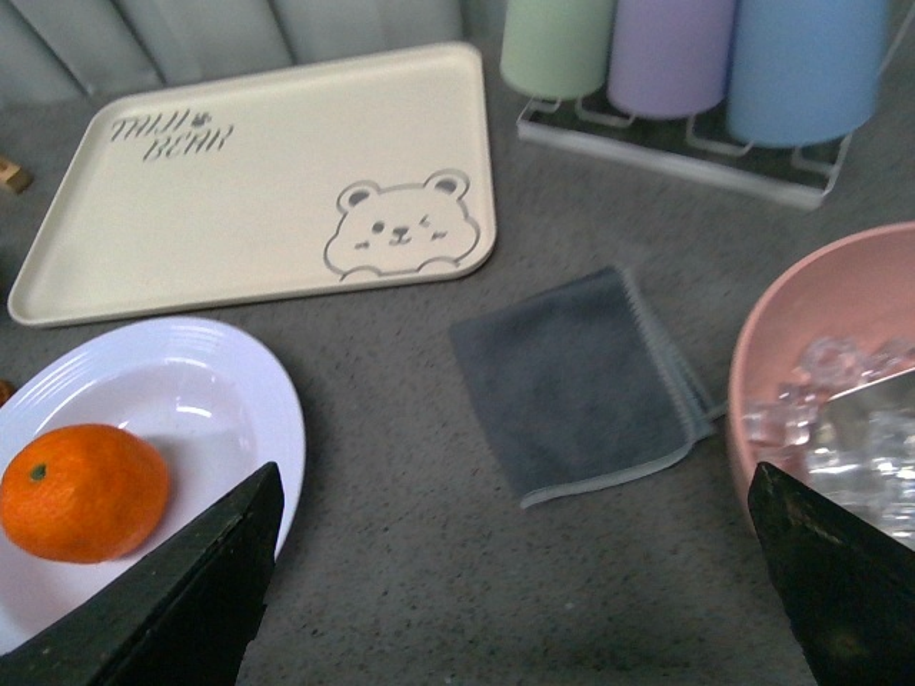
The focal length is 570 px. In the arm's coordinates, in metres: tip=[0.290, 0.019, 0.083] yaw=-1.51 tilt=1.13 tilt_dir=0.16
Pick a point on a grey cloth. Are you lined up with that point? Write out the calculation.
Grey cloth: at (589, 400)
Spot straight below the gripper: (553, 639)
Error right in the image ≈ 0.030 m
Error up in the image ≈ 0.121 m
Image right, in the arm's axes = (cos(yaw), sin(yaw)) = (cos(-1.51), sin(-1.51)) = (0.061, -0.998)
Image up, in the arm's axes = (-sin(yaw), cos(yaw)) = (0.998, 0.061)
Move = error right × image right + error up × image up = 0.030 × (0.061, -0.998) + 0.121 × (0.998, 0.061) = (0.123, -0.023) m
Goal = tip + move = (0.290, 0.019) + (0.123, -0.023) = (0.413, -0.004) m
Length of the move = √(0.123² + (-0.023)²) = 0.125 m
Lined up (within 0.02 m)? 0.125 ≥ 0.02, so no
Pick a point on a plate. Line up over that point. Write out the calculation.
Plate: at (329, 177)
Spot straight below the gripper: (553, 639)
Error right in the image ≈ -0.155 m
Error up in the image ≈ 0.340 m
Image right, in the arm's axes = (cos(yaw), sin(yaw)) = (cos(-1.51), sin(-1.51)) = (0.061, -0.998)
Image up, in the arm's axes = (-sin(yaw), cos(yaw)) = (0.998, 0.061)
Move = error right × image right + error up × image up = -0.155 × (0.061, -0.998) + 0.340 × (0.998, 0.061) = (0.330, 0.175) m
Goal = tip + move = (0.290, 0.019) + (0.330, 0.175) = (0.620, 0.194) m
Length of the move = √(0.330² + 0.175²) = 0.374 m
Already lined up (within 0.02 m)? 0.374 ≥ 0.02, so no
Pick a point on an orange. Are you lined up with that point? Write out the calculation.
Orange: at (83, 492)
Spot straight below the gripper: (553, 639)
Error right in the image ≈ -0.225 m
Error up in the image ≈ 0.059 m
Image right, in the arm's axes = (cos(yaw), sin(yaw)) = (cos(-1.51), sin(-1.51)) = (0.061, -0.998)
Image up, in the arm's axes = (-sin(yaw), cos(yaw)) = (0.998, 0.061)
Move = error right × image right + error up × image up = -0.225 × (0.061, -0.998) + 0.059 × (0.998, 0.061) = (0.045, 0.228) m
Goal = tip + move = (0.290, 0.019) + (0.045, 0.228) = (0.335, 0.247) m
Length of the move = √(0.045² + 0.228²) = 0.232 m
Lined up (within 0.02 m)? 0.232 ≥ 0.02, so no
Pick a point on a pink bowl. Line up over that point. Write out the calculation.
Pink bowl: at (852, 286)
Spot straight below the gripper: (553, 639)
Error right in the image ≈ 0.155 m
Error up in the image ≈ 0.139 m
Image right, in the arm's axes = (cos(yaw), sin(yaw)) = (cos(-1.51), sin(-1.51)) = (0.061, -0.998)
Image up, in the arm's axes = (-sin(yaw), cos(yaw)) = (0.998, 0.061)
Move = error right × image right + error up × image up = 0.155 × (0.061, -0.998) + 0.139 × (0.998, 0.061) = (0.148, -0.146) m
Goal = tip + move = (0.290, 0.019) + (0.148, -0.146) = (0.438, -0.127) m
Length of the move = √(0.148² + (-0.146)²) = 0.208 m
Already lined up (within 0.02 m)? 0.208 ≥ 0.02, so no
